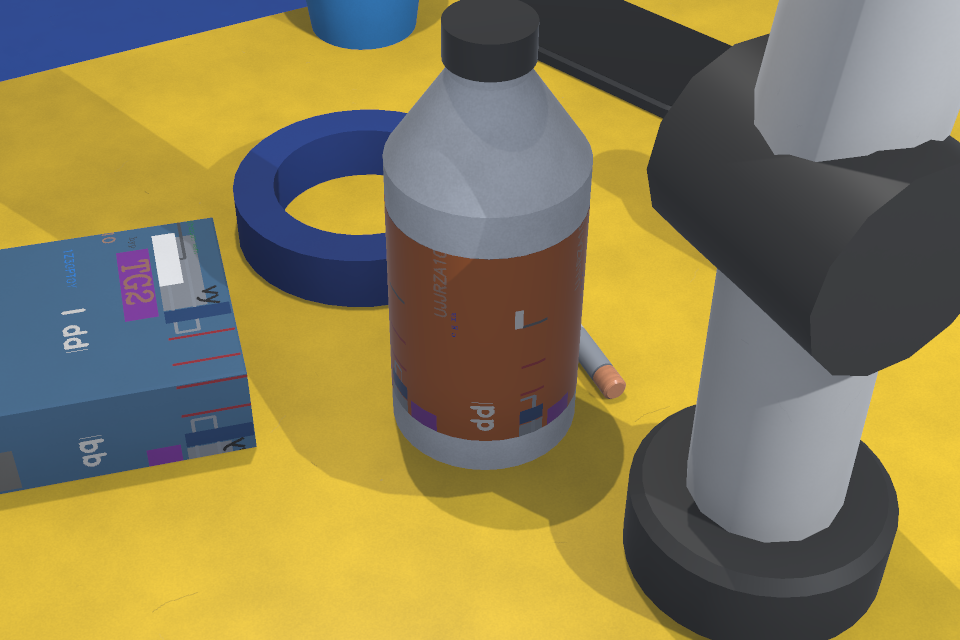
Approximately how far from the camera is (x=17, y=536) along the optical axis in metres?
0.49

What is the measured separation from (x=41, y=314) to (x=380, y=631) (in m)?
0.17

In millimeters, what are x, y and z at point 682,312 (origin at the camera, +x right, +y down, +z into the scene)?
(82, -3, 585)

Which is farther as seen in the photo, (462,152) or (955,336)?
(955,336)

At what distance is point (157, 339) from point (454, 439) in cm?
11.2

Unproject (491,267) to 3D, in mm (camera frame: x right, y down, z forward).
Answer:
(4, -17, 456)

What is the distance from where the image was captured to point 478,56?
1.406 ft

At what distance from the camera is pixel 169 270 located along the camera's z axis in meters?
0.54

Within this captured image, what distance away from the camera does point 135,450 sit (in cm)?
51.0

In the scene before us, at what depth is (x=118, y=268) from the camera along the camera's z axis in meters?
0.54

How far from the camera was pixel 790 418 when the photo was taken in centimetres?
41.3

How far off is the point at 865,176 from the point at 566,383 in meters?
0.18

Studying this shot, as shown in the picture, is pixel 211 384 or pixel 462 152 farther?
pixel 211 384

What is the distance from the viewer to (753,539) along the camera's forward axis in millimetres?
449

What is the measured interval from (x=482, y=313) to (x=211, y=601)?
0.13 metres

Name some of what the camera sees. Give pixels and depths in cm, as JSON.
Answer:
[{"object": "bottle", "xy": [486, 248], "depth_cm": 45.1}]

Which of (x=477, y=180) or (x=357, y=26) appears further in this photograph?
(x=357, y=26)

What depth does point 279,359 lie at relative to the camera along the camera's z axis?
1.841 ft
